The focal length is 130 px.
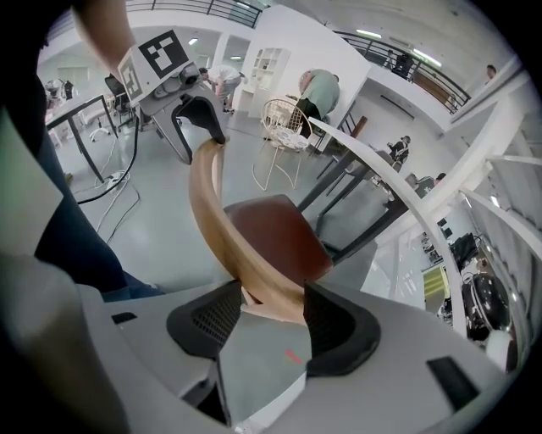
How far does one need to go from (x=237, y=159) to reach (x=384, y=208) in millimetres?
2946

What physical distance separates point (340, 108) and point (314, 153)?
100.4 cm

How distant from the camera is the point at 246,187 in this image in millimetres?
1166

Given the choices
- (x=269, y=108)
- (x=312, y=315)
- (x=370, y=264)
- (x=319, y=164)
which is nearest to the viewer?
(x=312, y=315)

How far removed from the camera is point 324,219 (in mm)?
1236

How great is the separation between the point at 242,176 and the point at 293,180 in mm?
600

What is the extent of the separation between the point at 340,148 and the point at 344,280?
386.0 cm

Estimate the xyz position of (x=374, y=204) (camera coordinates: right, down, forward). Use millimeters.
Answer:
(1960, -261, 2046)

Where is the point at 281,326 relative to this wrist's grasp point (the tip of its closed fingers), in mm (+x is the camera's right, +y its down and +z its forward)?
(68, 621, 548)

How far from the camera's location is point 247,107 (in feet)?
8.90

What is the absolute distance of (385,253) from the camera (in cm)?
118.1

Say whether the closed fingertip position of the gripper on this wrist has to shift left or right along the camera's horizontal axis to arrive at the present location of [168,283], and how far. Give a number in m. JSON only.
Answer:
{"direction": "left", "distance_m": 0.556}

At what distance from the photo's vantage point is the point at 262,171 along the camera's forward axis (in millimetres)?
1398

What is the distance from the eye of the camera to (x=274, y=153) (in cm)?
174.8

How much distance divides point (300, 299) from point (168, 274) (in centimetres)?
79.8

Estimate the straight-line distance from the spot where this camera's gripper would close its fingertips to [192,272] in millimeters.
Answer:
743

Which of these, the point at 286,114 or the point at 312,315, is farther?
the point at 286,114

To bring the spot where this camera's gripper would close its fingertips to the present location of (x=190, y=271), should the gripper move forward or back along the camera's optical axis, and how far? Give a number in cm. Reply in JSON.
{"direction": "forward", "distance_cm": 53.0}

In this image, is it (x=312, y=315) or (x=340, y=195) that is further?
(x=340, y=195)

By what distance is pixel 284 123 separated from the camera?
7.794 feet

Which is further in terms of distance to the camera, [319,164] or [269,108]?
[269,108]

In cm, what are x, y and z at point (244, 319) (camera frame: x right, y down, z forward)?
(-15.4, 57.1, 60.0)

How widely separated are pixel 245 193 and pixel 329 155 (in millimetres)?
2508

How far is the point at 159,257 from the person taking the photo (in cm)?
59.3

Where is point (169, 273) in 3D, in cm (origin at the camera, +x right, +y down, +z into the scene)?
(-57.4, 31.0, 57.5)

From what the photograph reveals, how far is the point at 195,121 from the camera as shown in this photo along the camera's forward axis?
186 mm

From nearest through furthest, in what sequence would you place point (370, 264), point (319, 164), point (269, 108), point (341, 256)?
point (341, 256) → point (370, 264) → point (319, 164) → point (269, 108)
